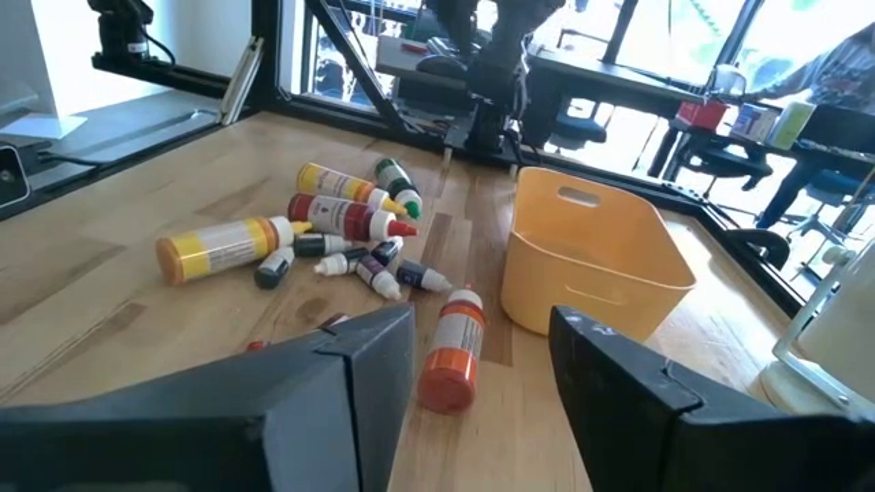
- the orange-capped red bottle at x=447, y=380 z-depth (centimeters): 25.7
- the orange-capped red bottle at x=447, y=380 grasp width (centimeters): 3.0
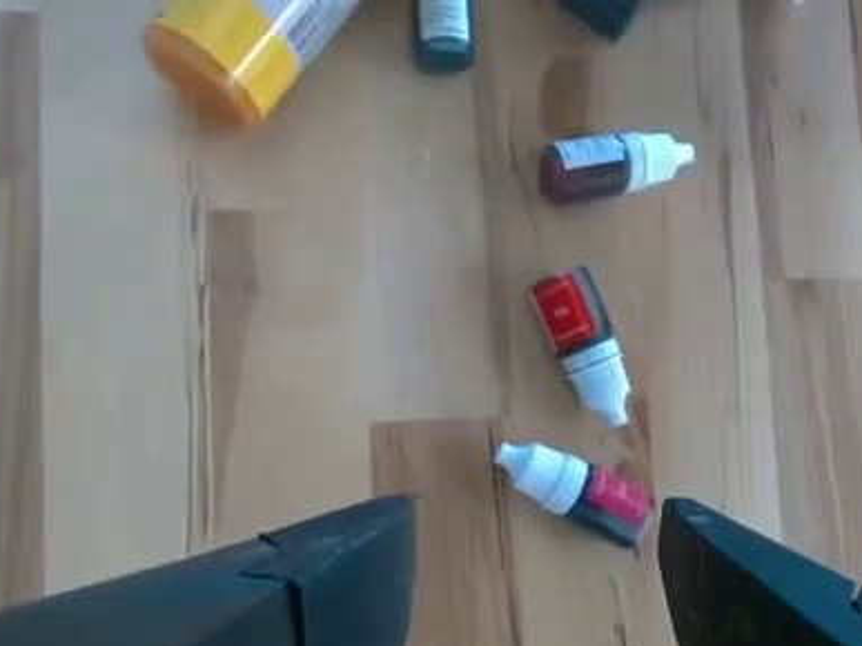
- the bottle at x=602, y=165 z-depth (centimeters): 21.6
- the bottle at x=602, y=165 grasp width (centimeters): 1.7
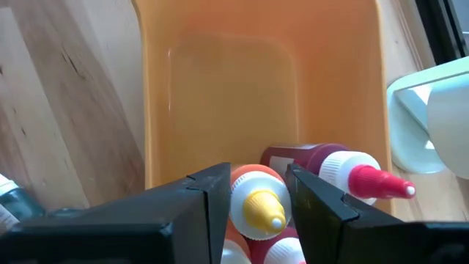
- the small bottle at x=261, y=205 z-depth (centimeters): 8.6
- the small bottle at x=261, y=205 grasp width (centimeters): 2.4
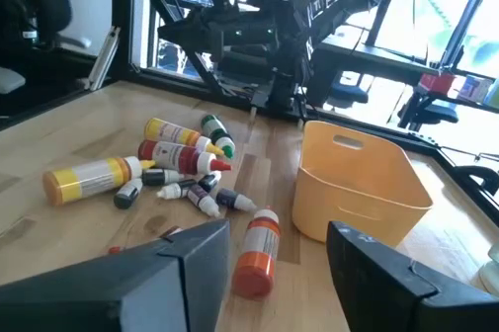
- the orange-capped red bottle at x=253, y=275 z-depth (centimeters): 25.7
